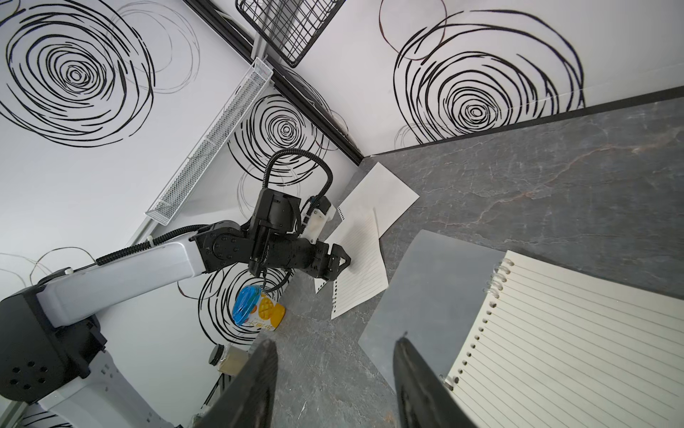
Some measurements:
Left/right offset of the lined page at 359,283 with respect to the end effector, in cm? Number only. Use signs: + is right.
+4.5

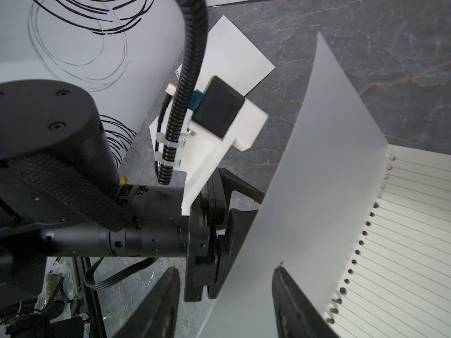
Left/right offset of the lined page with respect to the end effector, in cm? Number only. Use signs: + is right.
+16.6

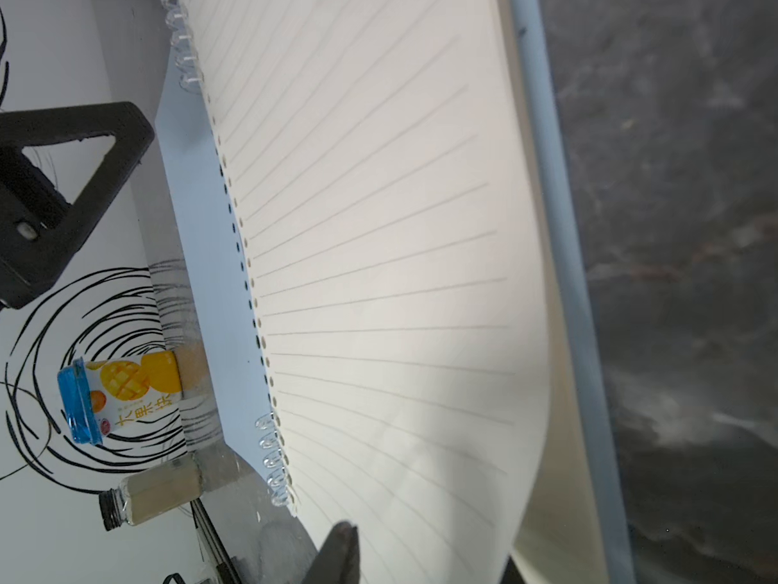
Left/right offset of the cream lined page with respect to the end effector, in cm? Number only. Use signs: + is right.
-1.6

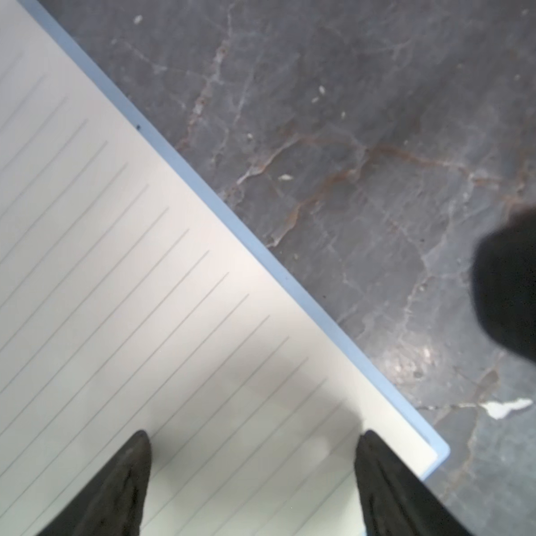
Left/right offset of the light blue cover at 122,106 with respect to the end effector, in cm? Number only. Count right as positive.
-4.2

